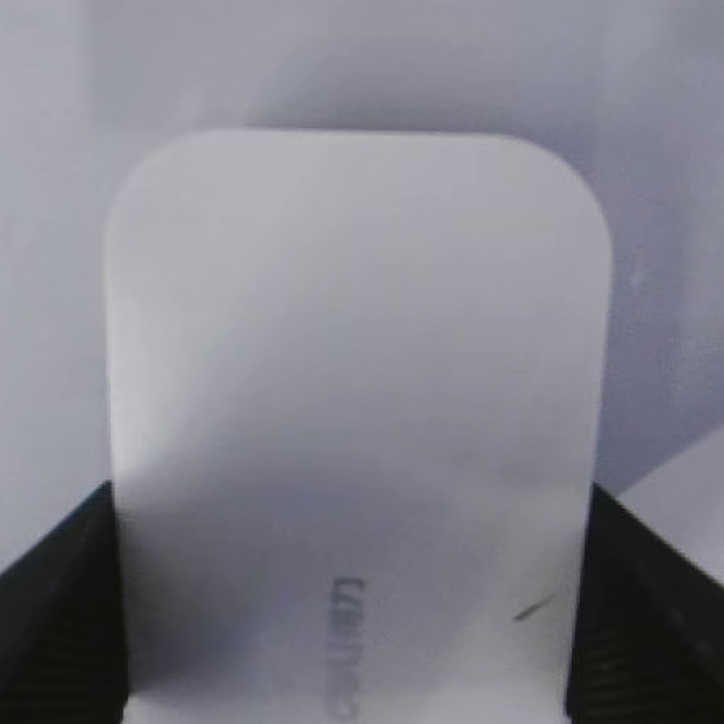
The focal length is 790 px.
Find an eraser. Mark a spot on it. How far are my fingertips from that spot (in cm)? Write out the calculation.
Where the fingertips would meet: pixel (344, 526), depth ≈ 12.1 cm
Eraser: pixel (352, 470), depth ≈ 10.1 cm
Ahead = object depth - fingertip depth = 10.1 - 12.1 = -2.0 cm
Right of the fingertips ≈ 0.1 cm
Down from the fingertips ≈ -1.1 cm
Total distance = √(ahead² + right² + down²) = √((-2.0)² + 0.1² + (-1.1)²) = 2.3 cm
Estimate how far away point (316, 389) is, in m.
0.098
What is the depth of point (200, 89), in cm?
11.5
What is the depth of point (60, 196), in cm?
12.2
